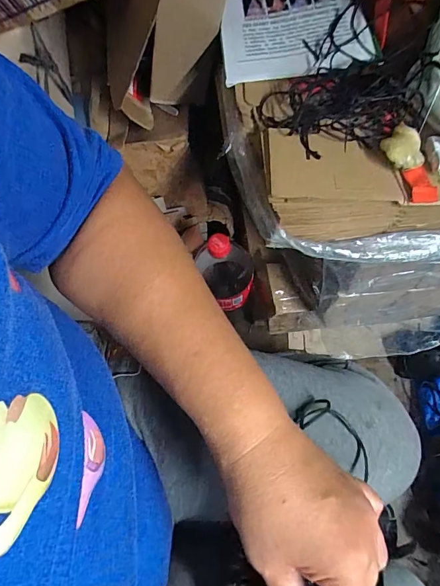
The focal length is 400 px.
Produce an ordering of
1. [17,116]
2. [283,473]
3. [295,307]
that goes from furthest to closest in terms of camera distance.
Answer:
[295,307] > [283,473] > [17,116]

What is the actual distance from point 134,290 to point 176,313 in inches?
1.14

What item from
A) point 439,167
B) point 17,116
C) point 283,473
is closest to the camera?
point 17,116

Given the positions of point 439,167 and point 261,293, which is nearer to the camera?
point 439,167

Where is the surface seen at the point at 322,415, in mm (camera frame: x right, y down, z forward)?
(77, 92, 296)

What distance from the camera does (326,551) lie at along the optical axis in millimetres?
200

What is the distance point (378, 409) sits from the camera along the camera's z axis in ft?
1.035

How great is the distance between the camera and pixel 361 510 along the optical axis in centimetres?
21.9

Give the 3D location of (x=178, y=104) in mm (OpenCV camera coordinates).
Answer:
(-55, -251, 534)

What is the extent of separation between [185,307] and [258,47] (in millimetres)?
333

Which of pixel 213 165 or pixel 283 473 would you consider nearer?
pixel 283 473

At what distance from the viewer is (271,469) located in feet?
0.707

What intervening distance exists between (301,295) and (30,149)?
1.499 ft

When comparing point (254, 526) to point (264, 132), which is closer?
point (254, 526)

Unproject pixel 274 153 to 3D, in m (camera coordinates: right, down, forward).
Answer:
(0.055, -0.139, 0.398)

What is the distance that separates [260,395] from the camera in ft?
0.767

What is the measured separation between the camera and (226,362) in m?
0.236

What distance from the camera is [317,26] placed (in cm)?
42.5

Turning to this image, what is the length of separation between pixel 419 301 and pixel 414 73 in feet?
0.933

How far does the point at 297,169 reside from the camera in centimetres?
38.6

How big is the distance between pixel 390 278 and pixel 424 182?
0.116 metres

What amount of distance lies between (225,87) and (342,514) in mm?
402

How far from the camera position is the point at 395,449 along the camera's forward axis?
0.303 metres
